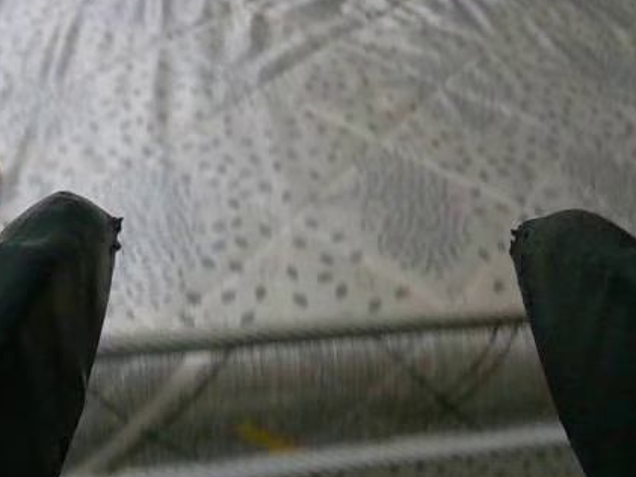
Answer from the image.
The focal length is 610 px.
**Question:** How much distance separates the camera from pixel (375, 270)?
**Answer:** Pixel (375, 270) sits about 32 centimetres away.

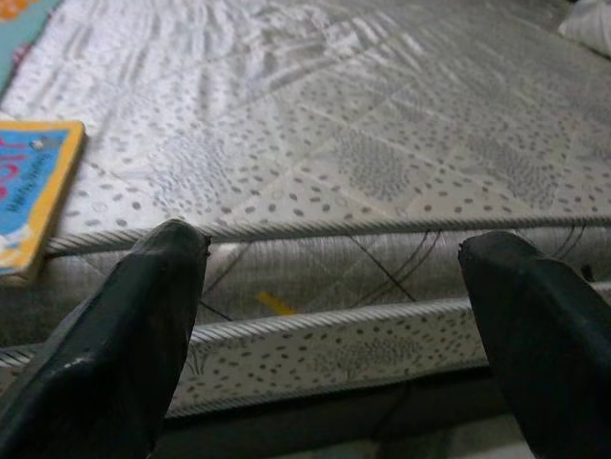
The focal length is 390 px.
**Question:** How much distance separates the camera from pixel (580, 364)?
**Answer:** Pixel (580, 364) sits about 6 centimetres away.

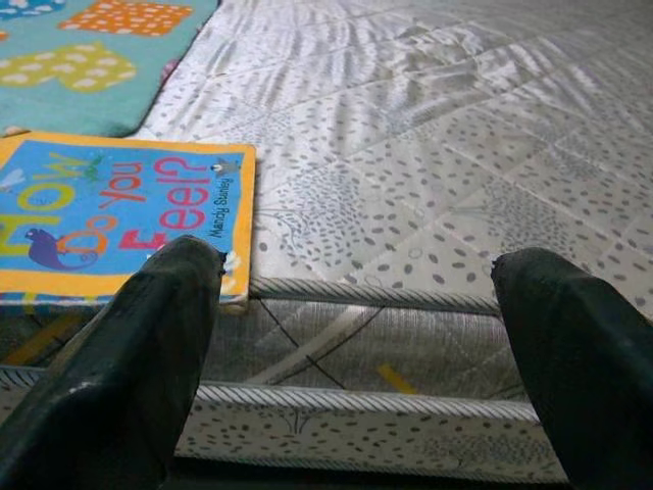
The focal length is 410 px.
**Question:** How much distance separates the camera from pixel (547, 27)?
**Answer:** Pixel (547, 27) sits about 72 centimetres away.

